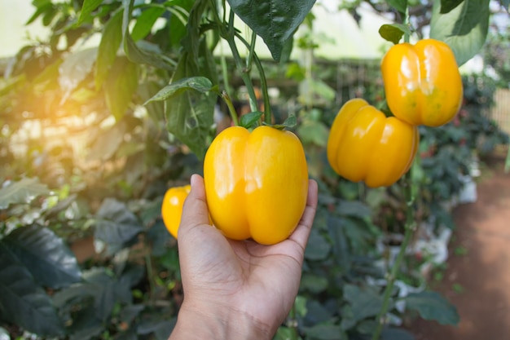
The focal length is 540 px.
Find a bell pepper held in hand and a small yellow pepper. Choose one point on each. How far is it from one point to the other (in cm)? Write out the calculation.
Bell pepper held in hand: pixel (256, 183), depth ~ 41.2 cm
Small yellow pepper: pixel (371, 144), depth ~ 51.1 cm
Gap in the image plane ~ 11.5 cm
Depth gap = 51.1 - 41.2 = 9.9 cm
Straight-line distance = sqrt(gap in the image plane**2 + depth gap**2) = sqrt(11.5**2 + 9.9**2) = 15.2 cm
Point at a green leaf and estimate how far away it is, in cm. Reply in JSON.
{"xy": [192, 103], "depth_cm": 49.2}
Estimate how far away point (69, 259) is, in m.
0.57
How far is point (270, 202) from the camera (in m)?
0.41
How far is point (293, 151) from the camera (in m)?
0.41
